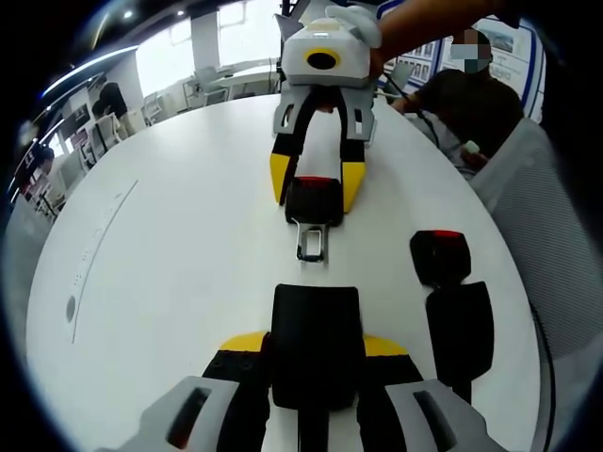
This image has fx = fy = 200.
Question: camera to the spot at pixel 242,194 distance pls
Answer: approximately 20.3 cm

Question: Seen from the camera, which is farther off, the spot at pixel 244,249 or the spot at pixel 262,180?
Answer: the spot at pixel 262,180

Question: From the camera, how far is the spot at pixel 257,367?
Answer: approximately 6.9 cm

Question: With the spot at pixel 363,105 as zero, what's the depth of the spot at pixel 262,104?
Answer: approximately 26.8 cm

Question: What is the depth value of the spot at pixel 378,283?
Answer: approximately 14.5 cm

